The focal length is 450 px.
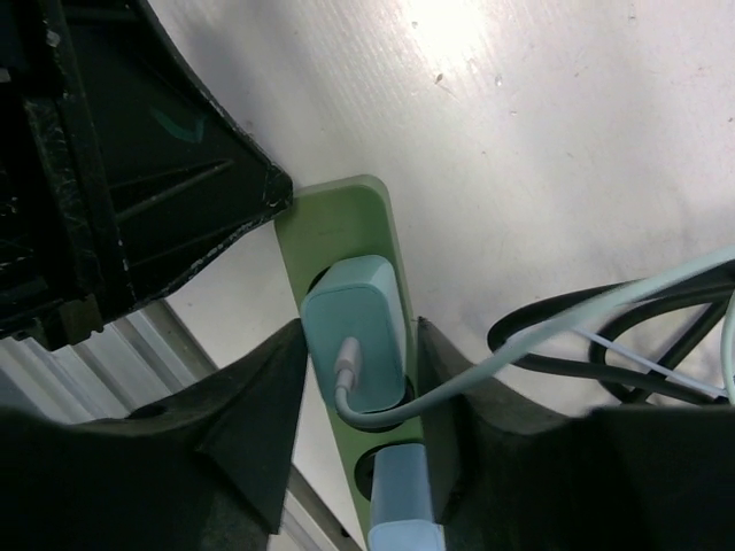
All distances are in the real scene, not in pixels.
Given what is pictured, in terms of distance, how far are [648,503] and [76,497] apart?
0.156 ft

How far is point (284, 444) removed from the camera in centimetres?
11.1

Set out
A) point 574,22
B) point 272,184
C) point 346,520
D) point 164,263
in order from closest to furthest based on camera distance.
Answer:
1. point 164,263
2. point 272,184
3. point 574,22
4. point 346,520

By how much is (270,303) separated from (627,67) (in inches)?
7.34

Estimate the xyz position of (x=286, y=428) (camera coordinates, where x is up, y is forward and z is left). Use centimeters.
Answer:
(-3.9, 11.4, 2.3)

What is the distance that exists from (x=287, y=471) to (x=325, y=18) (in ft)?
0.547

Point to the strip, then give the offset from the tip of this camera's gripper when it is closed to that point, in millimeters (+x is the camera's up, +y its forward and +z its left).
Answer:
(345, 218), offset (40, 27, 7)

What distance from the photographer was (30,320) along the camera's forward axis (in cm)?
8.1

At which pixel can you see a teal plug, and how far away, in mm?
(354, 332), 146 mm

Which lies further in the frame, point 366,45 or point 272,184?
point 366,45

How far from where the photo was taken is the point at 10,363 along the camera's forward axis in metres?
0.237

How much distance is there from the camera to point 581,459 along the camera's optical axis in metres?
0.035

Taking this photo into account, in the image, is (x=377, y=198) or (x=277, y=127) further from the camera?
(x=277, y=127)

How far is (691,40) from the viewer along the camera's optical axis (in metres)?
0.176

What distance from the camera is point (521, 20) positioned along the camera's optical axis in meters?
0.177

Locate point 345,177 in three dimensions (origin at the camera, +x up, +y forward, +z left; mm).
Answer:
(42, 200, 14)

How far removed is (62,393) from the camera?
24.2 centimetres

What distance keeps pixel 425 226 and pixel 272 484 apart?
0.134m

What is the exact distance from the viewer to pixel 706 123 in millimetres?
185
